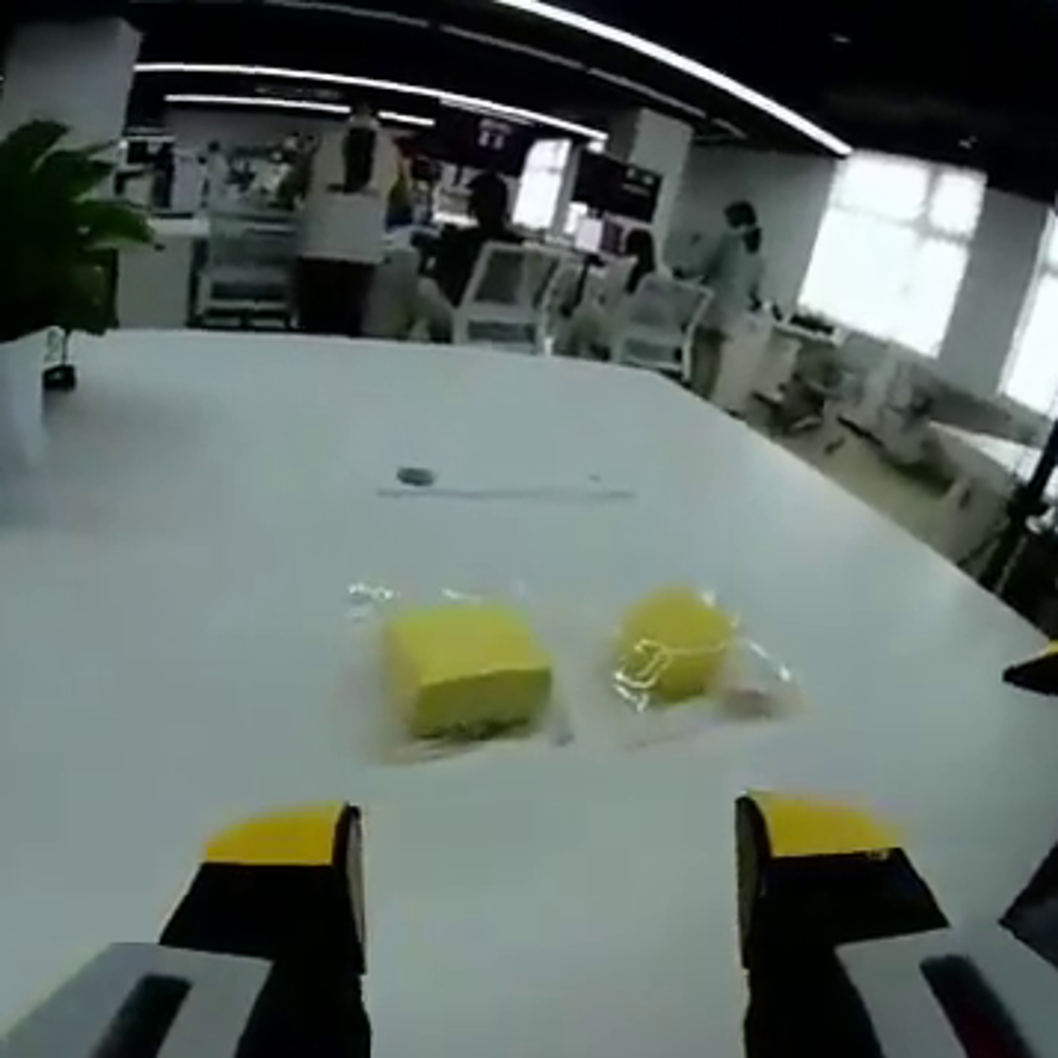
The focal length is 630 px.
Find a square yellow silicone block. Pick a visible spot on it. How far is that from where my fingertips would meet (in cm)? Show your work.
Where the fingertips would meet: pixel (538, 759), depth ≈ 12.4 cm
Square yellow silicone block: pixel (469, 671), depth ≈ 33.8 cm
Ahead = object depth - fingertip depth = 33.8 - 12.4 = 21.4 cm
Right of the fingertips ≈ -4.2 cm
Down from the fingertips ≈ 3.5 cm
Distance = √(ahead² + right² + down²) = √(21.4² + (-4.2)² + 3.5²) = 22.1 cm
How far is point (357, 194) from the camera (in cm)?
244.5
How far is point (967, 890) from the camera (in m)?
0.28
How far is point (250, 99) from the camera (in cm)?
463.8
